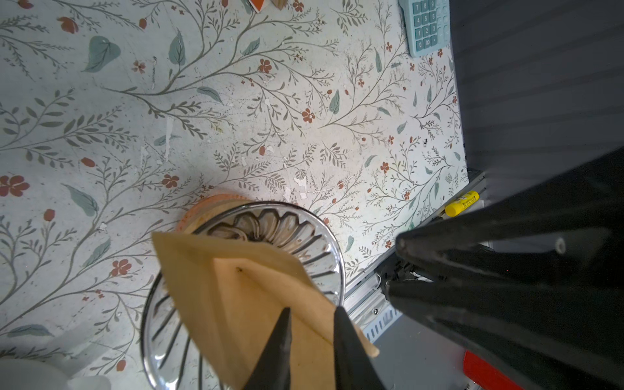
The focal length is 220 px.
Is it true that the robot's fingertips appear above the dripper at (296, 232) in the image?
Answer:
No
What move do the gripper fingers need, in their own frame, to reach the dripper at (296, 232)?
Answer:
Left: 0.3 inches, up: 0.3 inches and forward: 1.9 inches
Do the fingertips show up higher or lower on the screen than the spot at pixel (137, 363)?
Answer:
Higher
